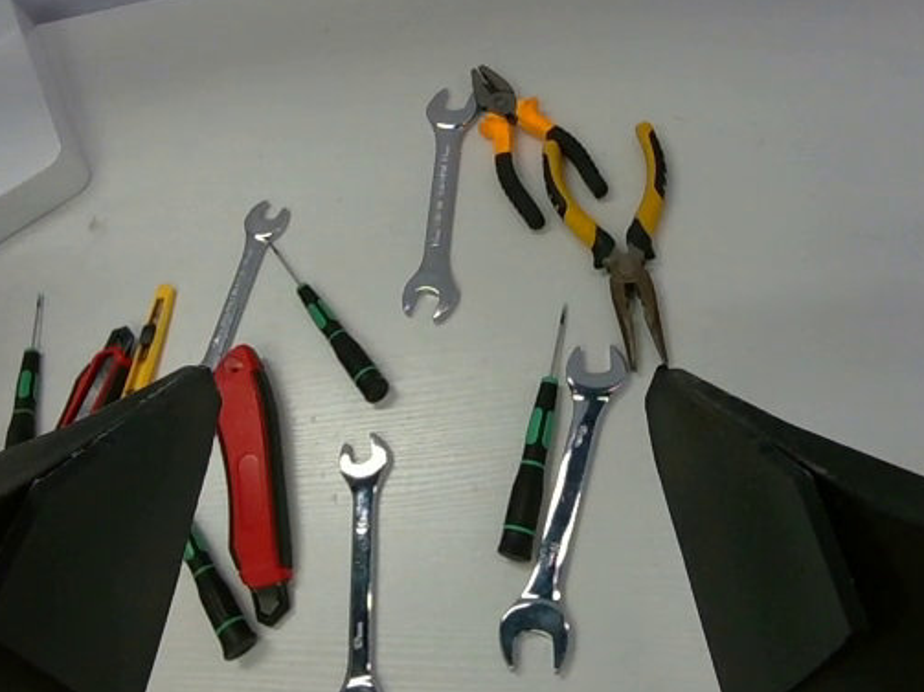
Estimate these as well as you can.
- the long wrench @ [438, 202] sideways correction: right by 0.5 cm
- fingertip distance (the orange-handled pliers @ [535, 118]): 36.4 cm
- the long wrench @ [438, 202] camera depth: 48.1 cm
